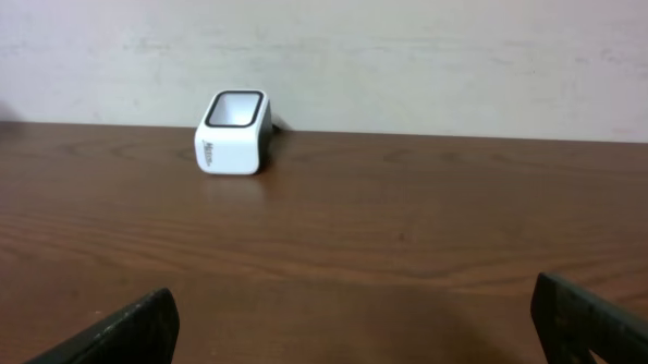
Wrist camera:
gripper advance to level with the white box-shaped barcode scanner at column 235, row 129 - 37.9cm
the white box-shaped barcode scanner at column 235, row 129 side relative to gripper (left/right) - Left
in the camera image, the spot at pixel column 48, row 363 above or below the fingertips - Below
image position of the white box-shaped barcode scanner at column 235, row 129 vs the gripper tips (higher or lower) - Higher
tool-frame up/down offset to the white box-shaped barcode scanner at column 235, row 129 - Down by 5.6cm
